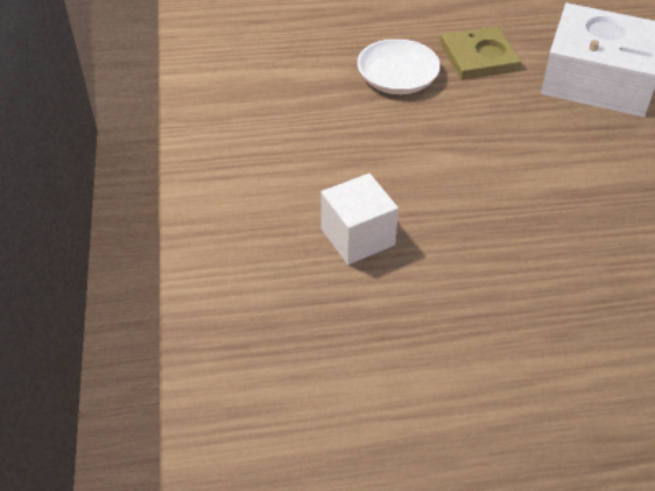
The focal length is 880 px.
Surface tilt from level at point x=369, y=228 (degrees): 89
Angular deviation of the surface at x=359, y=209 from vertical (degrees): 90
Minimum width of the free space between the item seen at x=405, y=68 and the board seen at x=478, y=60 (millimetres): 19
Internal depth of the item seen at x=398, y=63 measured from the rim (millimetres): 13
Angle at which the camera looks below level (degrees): 48
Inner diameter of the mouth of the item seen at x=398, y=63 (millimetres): 74
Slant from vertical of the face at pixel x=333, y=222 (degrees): 0
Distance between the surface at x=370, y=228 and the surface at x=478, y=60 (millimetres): 262
